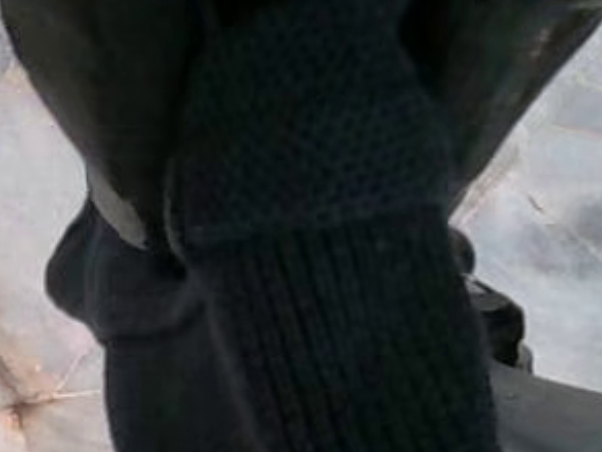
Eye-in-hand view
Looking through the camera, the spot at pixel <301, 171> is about 0.060 meters away.
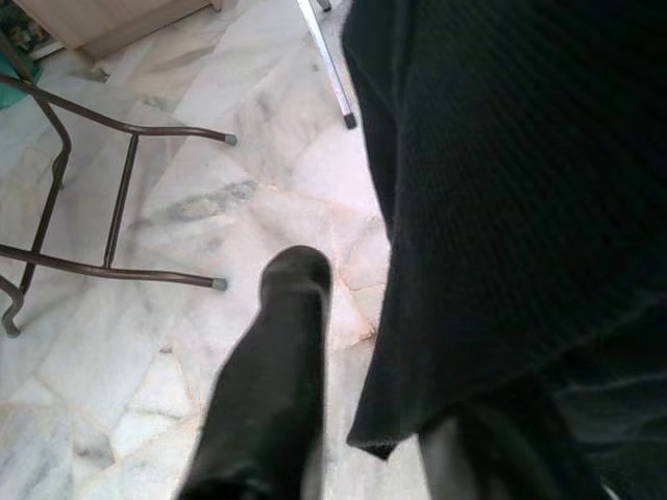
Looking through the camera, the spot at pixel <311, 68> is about 1.032 meters away.
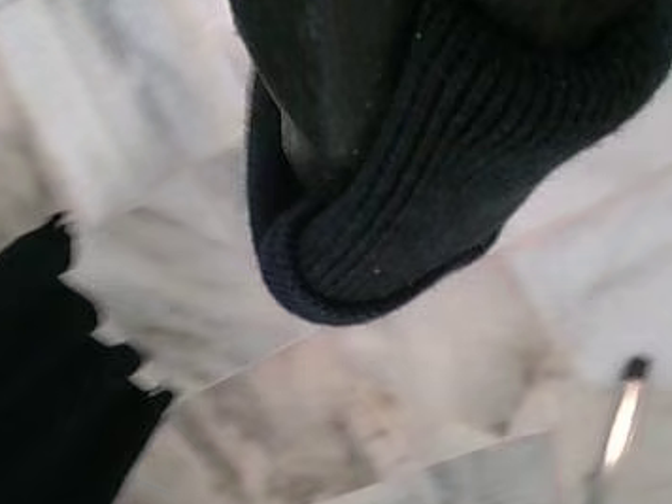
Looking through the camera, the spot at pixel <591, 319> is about 0.952 meters away.
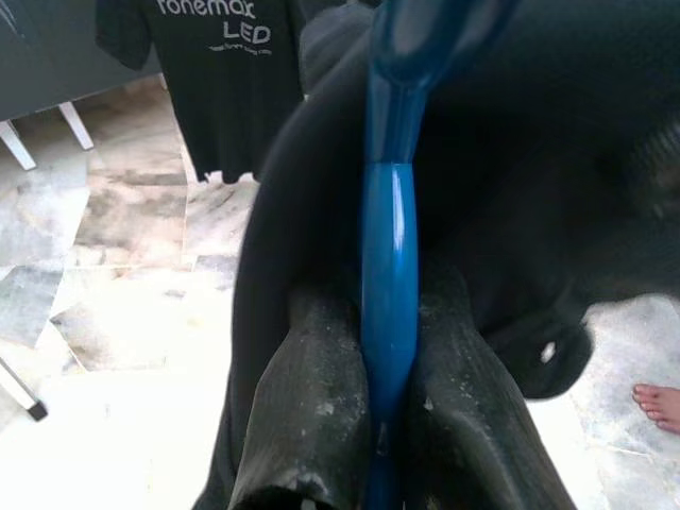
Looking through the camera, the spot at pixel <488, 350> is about 0.064 meters away.
